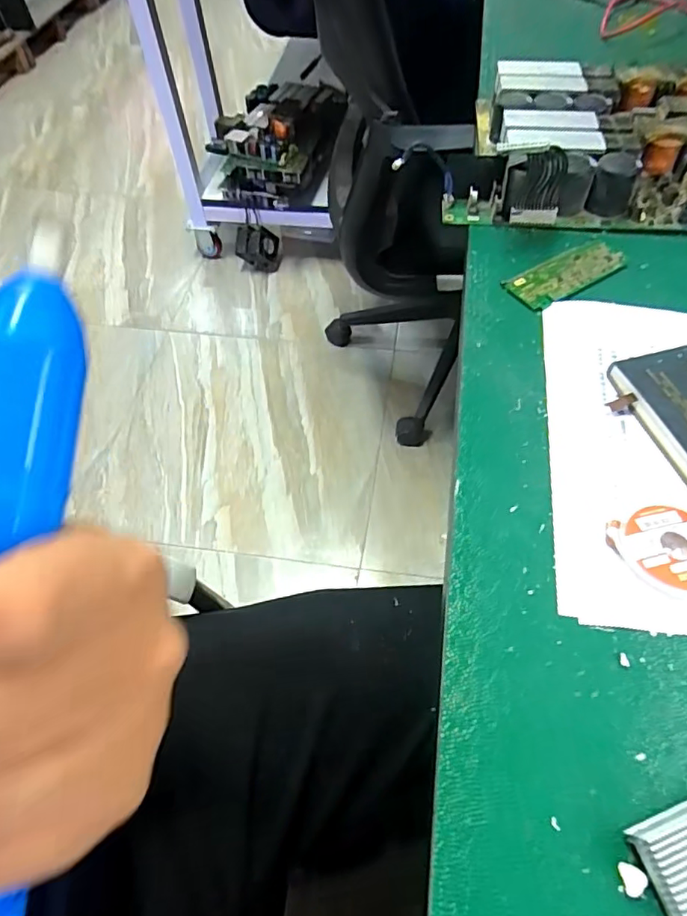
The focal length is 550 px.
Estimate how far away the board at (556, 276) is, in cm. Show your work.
Endpoints: (517, 300), (617, 250)
Real size ≈ 7.4 cm
Size in the image = √((617 - 517)² + (300 - 250)²) = 112 px
Depth = focal length × real size / size in the image = 550 × 7.4 / 112 = 36.3 cm
